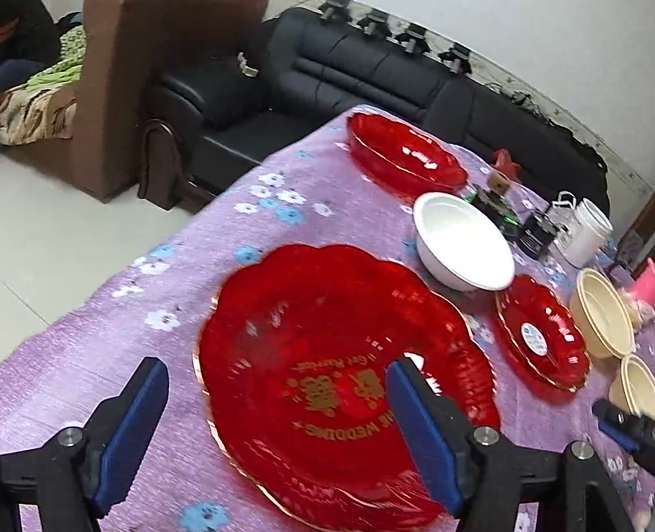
Question: what depth is the black sofa @ (340,65) at
No need to be exact. Don't use digits.
Answer: One hundred thirty-eight centimetres

Question: what depth is the purple flowered tablecloth @ (140,317) at
No need to be exact. Don't use digits.
Answer: Twenty-one centimetres

Question: what depth is the white bowl @ (463,241) at
No need to be exact. Don't use digits.
Answer: Forty-one centimetres

Question: what depth is the smaller red plate @ (542,332) at
No need to be exact. Don't use digits.
Answer: Thirty-eight centimetres

Question: what depth is the large red wedding plate @ (340,382) at
No need to be exact. Don't use digits.
Answer: Twenty-four centimetres

